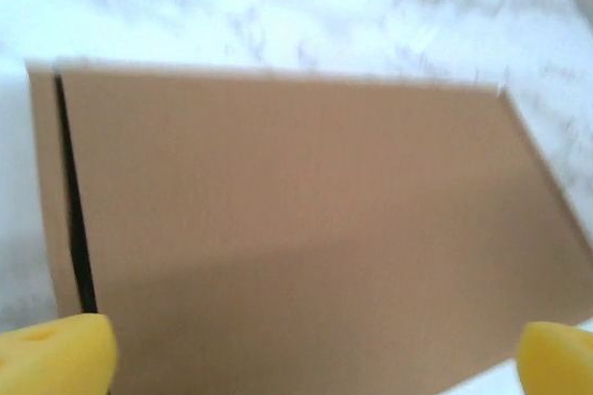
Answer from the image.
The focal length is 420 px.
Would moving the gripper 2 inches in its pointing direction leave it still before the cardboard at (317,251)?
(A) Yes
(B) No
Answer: (A) Yes
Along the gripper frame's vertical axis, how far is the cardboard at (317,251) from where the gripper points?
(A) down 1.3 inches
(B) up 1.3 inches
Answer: (A) down 1.3 inches
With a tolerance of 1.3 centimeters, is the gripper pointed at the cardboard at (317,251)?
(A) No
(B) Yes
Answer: (A) No
